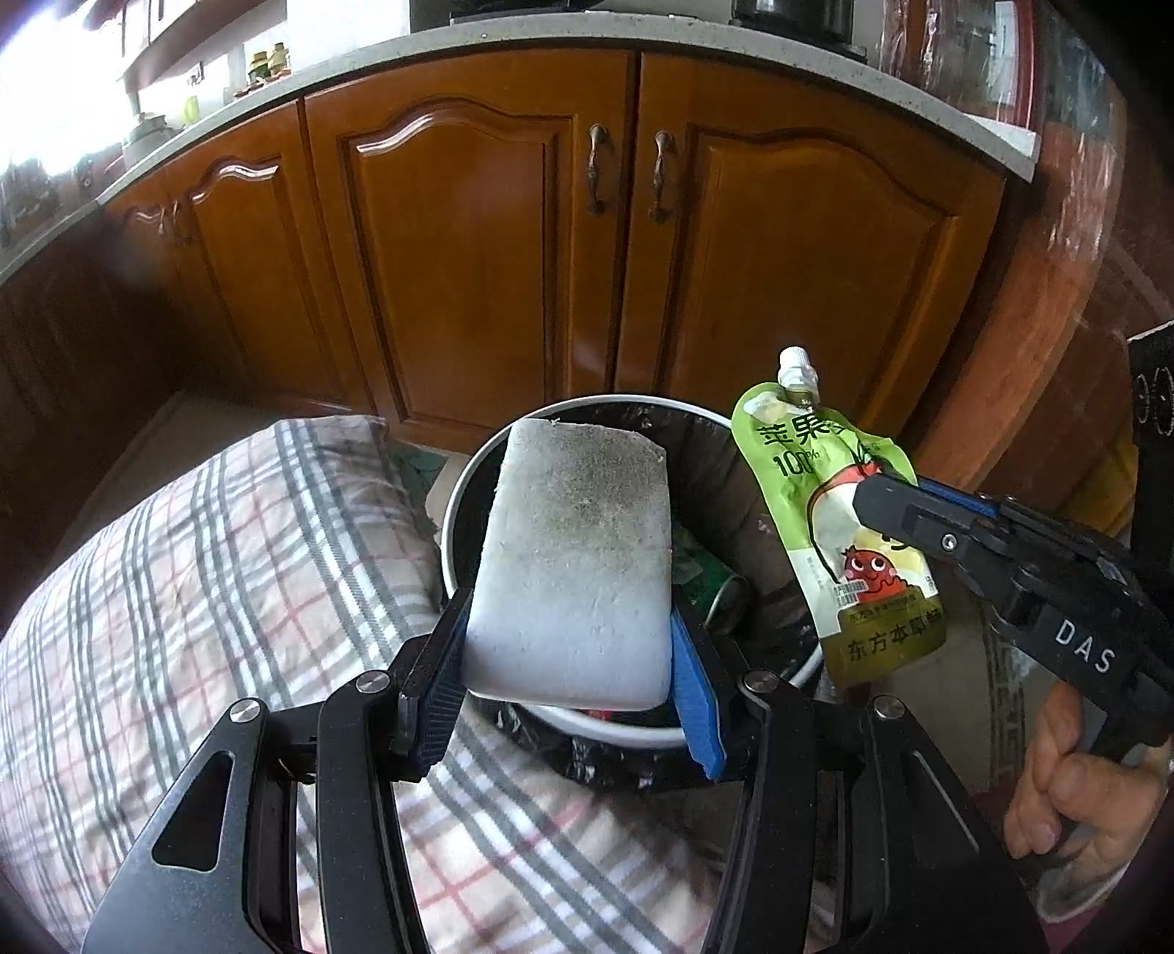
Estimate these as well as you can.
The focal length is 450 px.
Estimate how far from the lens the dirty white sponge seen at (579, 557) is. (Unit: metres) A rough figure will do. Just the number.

0.11

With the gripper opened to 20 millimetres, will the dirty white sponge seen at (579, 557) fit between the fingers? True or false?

false

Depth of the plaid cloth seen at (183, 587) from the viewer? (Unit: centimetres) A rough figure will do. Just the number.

20

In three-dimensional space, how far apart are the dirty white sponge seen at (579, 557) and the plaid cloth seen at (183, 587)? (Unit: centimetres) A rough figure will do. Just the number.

26

